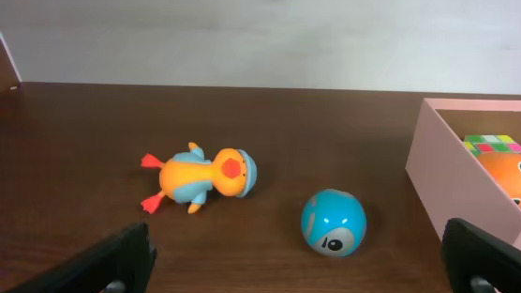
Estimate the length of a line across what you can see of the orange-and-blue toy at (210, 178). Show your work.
Real span ≈ 10.0 cm
Edge pixels: (159, 178), (256, 178)
Span in pixels = 256 − 159 = 97 px
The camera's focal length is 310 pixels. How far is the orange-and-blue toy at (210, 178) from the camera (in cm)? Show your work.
Distance = focal length × real span / span in pixels = 310 × 10.0 / 97 = 32.0 cm
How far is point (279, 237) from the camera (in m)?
0.303
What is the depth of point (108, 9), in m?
0.546
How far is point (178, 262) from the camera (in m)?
0.274
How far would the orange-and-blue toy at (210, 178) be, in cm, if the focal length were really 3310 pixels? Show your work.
Distance = focal length × real span / span in pixels = 3310 × 10.0 / 97 = 341.2 cm
